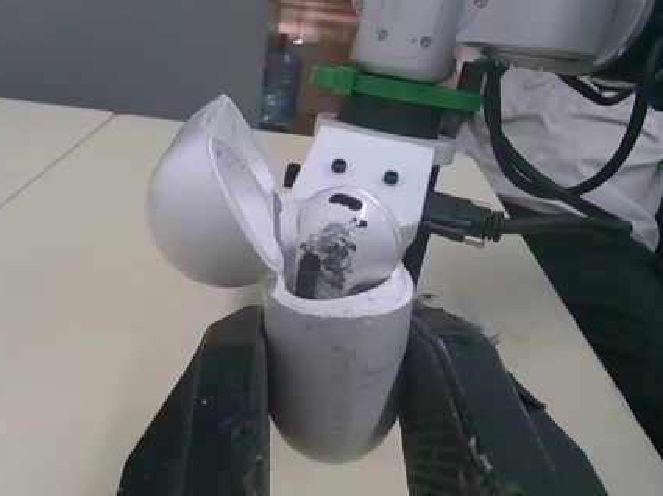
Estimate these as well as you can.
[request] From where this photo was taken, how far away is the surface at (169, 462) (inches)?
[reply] 2.4 inches
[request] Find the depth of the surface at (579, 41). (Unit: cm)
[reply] 25.4 centimeters
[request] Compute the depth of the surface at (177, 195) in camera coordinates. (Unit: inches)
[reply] 3.1 inches
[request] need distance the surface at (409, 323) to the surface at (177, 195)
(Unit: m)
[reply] 0.034 meters
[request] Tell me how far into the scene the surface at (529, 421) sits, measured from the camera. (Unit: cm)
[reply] 6.7 centimeters
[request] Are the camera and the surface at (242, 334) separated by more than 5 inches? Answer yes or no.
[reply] No
